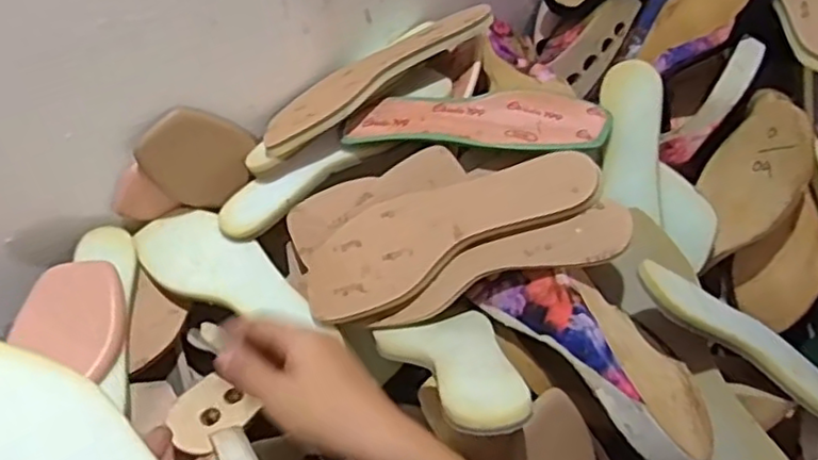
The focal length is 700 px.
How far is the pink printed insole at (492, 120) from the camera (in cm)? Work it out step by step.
Opposite edges: (363, 115), (610, 124)
Real span ~ 21.7 cm
Apparent span = sqrt((610 - 363)**2 + (124 - 115)**2) = 247 px
Distance from the camera = focal length * real span / apparent span = 700 * 21.7 / 247 = 61.5 cm
